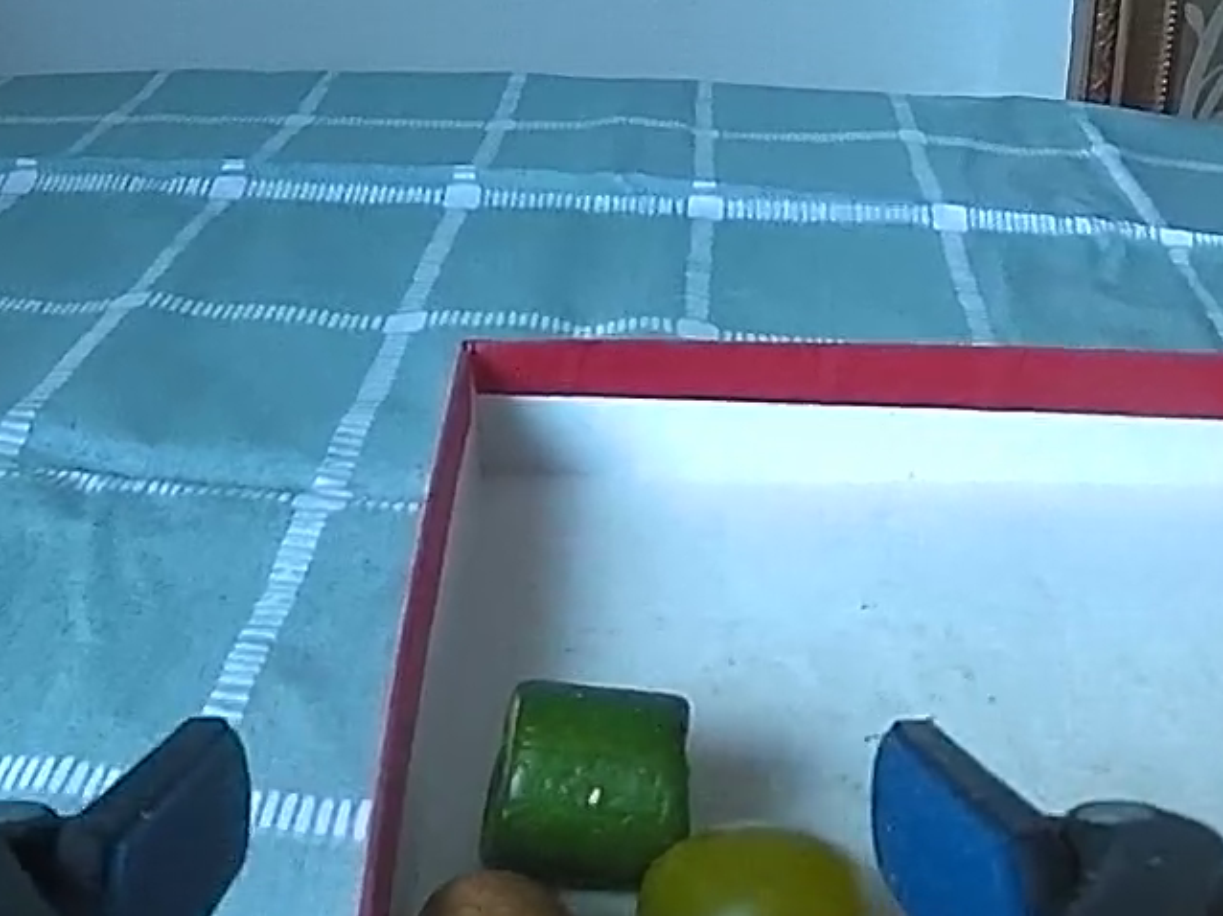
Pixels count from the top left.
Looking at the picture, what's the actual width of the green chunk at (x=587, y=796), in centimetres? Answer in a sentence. Side to side, the width of the green chunk at (x=587, y=796) is about 3.0 cm.
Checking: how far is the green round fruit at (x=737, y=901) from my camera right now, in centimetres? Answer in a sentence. The range from the camera to the green round fruit at (x=737, y=901) is 19.1 cm.
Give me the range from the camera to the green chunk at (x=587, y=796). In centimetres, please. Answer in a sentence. The distance from the camera to the green chunk at (x=587, y=796) is 21.3 cm.
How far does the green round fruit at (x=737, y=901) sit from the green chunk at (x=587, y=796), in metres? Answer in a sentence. The real-world distance between the green chunk at (x=587, y=796) and the green round fruit at (x=737, y=901) is approximately 0.032 m.
